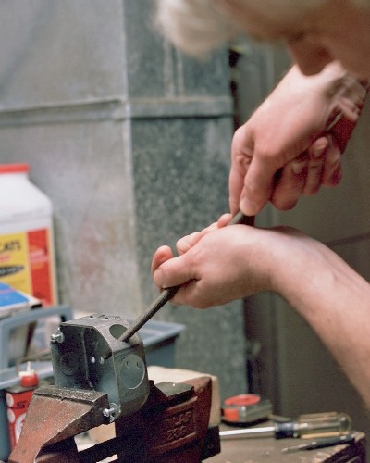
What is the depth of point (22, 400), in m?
1.330
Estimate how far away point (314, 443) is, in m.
1.349
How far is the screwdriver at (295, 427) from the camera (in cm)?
139.6
